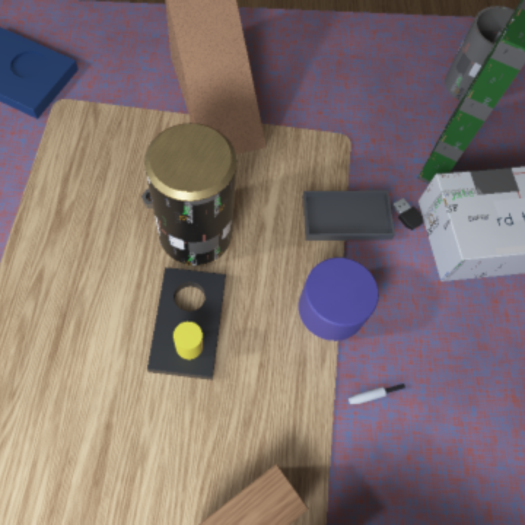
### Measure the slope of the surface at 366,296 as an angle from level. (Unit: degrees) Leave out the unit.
0

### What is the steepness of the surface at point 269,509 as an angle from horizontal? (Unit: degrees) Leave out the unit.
0

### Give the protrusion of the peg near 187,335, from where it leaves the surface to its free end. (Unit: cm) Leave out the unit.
3.1

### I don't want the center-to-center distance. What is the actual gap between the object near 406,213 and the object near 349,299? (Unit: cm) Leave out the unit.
8.0

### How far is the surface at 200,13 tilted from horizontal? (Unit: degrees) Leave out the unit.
34

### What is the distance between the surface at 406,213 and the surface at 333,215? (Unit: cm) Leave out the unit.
6.7

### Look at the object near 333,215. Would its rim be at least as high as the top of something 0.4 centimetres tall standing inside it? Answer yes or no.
Yes

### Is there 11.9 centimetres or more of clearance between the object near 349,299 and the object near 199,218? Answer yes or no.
No

